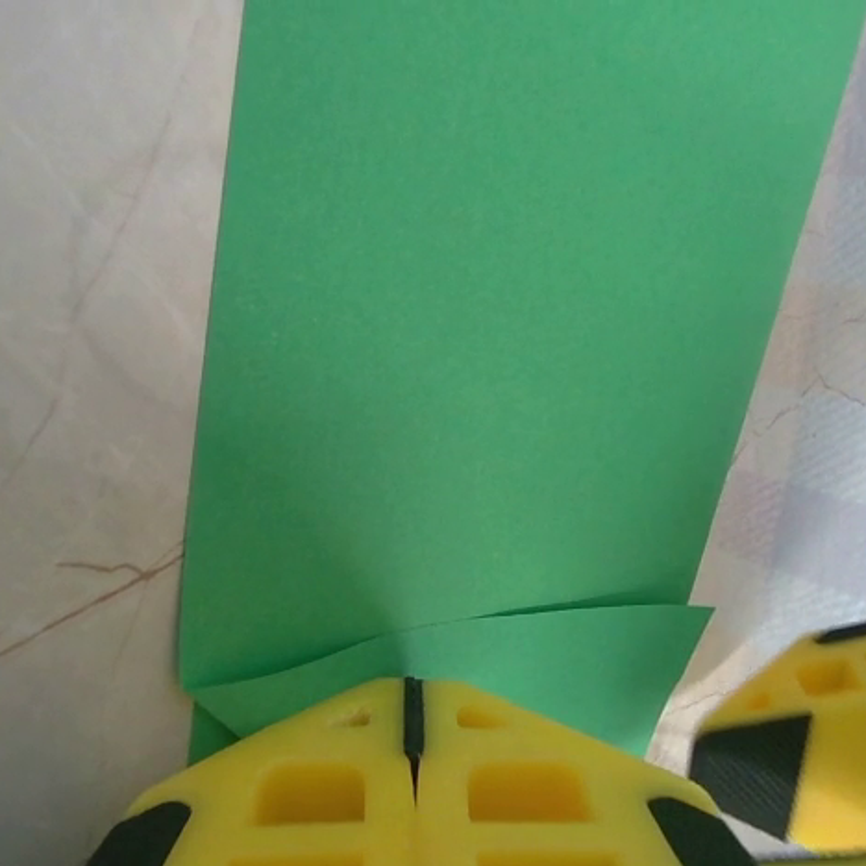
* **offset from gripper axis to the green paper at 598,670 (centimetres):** 3.3 to the right; 2.1 down
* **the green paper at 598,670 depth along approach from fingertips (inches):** 1.2
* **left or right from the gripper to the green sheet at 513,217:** right
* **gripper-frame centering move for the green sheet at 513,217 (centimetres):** 1.2 to the right; 5.9 up
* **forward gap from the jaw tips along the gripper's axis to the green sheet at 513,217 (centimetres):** 2.1
